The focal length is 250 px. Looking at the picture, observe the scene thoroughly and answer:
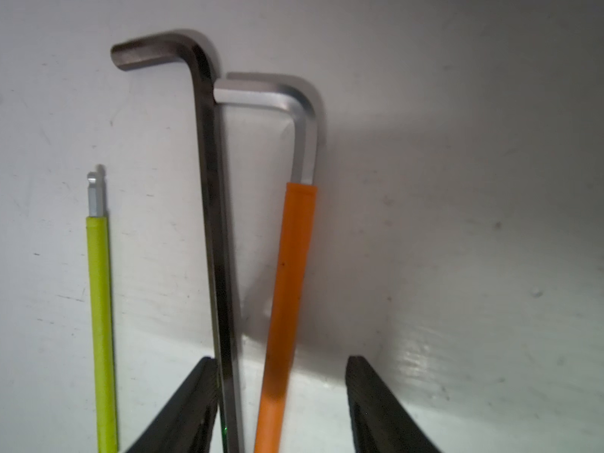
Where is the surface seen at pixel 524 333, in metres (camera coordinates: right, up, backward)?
(0.077, -0.035, -0.096)

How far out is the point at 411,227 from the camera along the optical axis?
95mm

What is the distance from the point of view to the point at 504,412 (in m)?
0.101

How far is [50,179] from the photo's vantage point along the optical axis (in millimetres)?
111

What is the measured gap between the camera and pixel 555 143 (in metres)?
0.086

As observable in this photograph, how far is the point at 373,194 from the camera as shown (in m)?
0.095

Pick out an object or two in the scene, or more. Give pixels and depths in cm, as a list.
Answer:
- orange key (288,274): 9.2 cm
- black key (214,234): 10.0 cm

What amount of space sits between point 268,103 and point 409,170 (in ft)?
0.182

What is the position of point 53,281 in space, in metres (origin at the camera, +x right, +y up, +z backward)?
(-0.128, -0.026, -0.119)

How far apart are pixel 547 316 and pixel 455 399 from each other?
0.137 ft

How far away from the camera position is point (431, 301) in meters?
0.098

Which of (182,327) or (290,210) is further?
(182,327)

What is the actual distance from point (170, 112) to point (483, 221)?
122mm

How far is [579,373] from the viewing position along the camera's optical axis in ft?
0.314

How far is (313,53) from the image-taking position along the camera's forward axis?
0.090 meters

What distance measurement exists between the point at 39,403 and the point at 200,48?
0.196 metres

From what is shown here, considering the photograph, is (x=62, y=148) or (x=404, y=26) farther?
(x=62, y=148)
